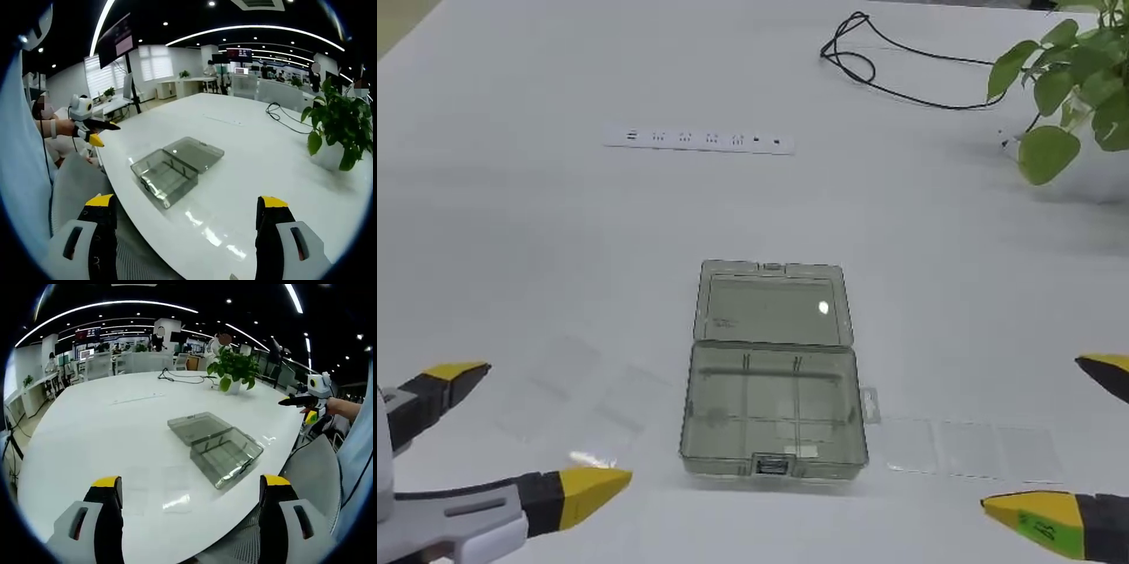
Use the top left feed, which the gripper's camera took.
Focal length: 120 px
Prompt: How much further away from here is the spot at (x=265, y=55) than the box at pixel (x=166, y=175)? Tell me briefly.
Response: About 3.69 m.

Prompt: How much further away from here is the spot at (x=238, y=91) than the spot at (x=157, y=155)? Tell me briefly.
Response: About 1.50 m.

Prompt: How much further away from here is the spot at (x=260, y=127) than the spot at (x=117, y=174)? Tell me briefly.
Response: About 0.17 m.

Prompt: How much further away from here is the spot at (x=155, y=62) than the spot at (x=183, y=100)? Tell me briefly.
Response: About 3.28 m.

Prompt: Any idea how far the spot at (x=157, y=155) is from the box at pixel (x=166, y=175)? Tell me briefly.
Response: Roughly 0.07 m.

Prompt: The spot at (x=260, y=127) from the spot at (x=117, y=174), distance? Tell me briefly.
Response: Close to 0.65 m.

